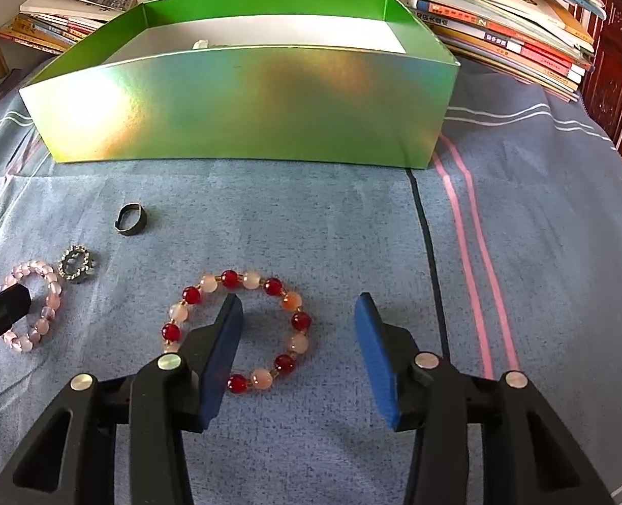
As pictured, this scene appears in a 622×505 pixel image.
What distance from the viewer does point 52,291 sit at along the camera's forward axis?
0.405ft

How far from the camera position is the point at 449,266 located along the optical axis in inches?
5.67

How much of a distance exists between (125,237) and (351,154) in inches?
5.33

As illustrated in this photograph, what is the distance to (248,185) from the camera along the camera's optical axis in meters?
0.169

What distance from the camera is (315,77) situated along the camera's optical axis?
13.2 centimetres

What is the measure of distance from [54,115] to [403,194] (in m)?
0.231

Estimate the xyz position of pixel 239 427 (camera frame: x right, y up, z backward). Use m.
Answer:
(-0.026, -0.067, -0.103)

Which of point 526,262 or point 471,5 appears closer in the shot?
point 526,262

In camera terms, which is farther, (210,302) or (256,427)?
(210,302)

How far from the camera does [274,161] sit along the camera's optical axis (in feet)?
0.591

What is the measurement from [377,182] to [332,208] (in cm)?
3.4

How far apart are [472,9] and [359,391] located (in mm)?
349

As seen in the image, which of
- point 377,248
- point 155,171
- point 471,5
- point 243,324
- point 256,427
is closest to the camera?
point 256,427

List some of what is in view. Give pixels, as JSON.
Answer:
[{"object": "red bracelet", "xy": [301, 322]}]

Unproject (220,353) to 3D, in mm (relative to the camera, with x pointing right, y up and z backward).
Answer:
(-27, -31, -88)

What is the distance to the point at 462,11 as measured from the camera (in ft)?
0.726

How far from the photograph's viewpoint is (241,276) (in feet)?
0.452

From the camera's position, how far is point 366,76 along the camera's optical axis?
0.129m
